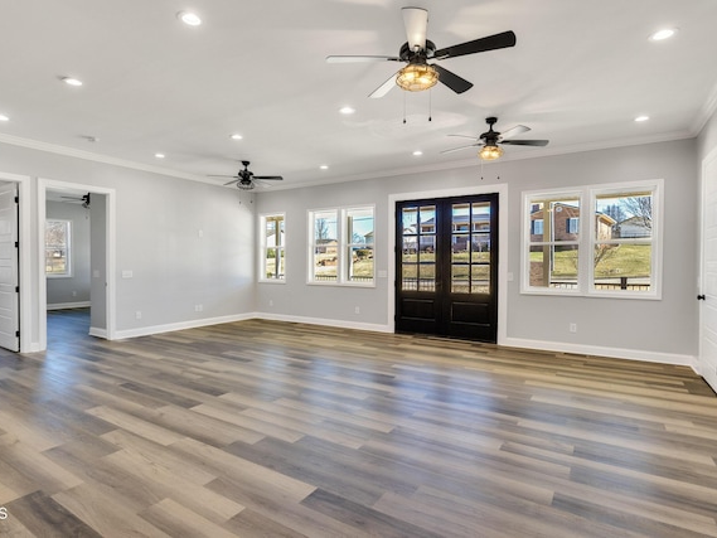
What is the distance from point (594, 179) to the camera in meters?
5.81

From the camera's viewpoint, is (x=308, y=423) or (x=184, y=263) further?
(x=184, y=263)

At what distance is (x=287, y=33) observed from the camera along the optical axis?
294cm

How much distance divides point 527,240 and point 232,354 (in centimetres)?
468

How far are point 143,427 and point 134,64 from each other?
9.72 ft

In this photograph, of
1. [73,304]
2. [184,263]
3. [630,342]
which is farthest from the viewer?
[73,304]

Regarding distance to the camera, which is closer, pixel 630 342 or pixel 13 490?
pixel 13 490

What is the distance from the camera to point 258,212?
9080 millimetres

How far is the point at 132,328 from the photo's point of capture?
6.77m

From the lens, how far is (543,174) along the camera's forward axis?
20.2 feet

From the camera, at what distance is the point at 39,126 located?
4856 mm

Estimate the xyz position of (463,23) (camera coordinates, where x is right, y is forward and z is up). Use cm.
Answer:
(71, 283, 169)

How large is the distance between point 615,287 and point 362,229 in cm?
423

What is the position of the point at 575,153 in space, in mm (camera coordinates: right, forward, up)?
(3067, 5917, 1645)

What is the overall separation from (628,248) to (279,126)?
496 centimetres

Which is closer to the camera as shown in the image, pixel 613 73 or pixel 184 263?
pixel 613 73

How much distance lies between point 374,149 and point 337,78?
241 cm

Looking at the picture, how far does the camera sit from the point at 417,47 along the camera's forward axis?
2.69 metres

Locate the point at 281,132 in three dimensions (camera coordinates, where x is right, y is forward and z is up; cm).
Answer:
(-99, 522, 175)

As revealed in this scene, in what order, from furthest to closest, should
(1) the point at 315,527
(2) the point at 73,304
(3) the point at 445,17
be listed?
(2) the point at 73,304 → (3) the point at 445,17 → (1) the point at 315,527

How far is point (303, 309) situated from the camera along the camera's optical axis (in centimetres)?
851

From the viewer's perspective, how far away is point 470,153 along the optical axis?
20.3 feet

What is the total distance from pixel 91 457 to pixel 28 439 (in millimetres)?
679
